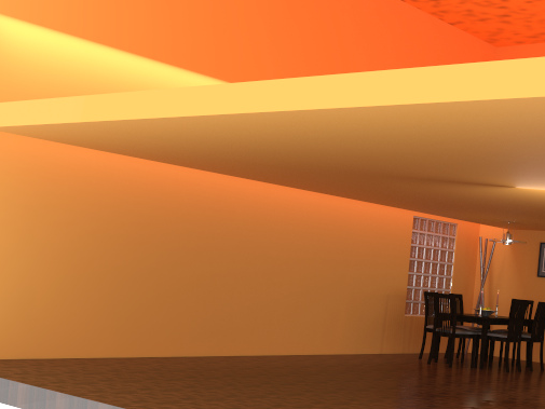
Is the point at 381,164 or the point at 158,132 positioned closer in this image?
the point at 158,132

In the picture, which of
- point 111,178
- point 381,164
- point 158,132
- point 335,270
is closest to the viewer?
point 158,132

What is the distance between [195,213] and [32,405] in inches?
128

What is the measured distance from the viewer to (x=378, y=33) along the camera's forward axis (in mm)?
11197

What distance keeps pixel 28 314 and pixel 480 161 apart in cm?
379

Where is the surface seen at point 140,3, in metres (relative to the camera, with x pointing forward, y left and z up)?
(8.52, 1.15, 1.74)

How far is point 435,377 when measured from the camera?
9131 millimetres

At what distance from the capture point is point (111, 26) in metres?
8.28

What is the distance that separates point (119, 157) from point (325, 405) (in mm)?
3096

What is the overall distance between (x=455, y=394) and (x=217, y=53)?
3.89m

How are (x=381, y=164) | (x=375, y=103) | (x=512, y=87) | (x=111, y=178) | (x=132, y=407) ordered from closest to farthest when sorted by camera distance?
(x=512, y=87) → (x=375, y=103) → (x=132, y=407) → (x=381, y=164) → (x=111, y=178)

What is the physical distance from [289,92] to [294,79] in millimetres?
69

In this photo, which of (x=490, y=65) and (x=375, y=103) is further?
(x=375, y=103)

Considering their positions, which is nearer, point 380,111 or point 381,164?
point 380,111

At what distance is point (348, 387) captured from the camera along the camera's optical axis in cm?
760

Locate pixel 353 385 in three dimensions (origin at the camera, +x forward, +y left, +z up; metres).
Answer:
(7.79, -0.67, -1.49)

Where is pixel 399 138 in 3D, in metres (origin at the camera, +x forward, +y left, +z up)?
(5.59, -0.74, 0.38)

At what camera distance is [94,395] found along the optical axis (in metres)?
5.98

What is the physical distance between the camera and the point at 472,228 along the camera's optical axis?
511 inches

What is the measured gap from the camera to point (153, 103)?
5.67 meters

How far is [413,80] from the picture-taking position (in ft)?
14.7

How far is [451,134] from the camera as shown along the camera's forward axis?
5.26 meters

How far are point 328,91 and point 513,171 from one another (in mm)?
2281
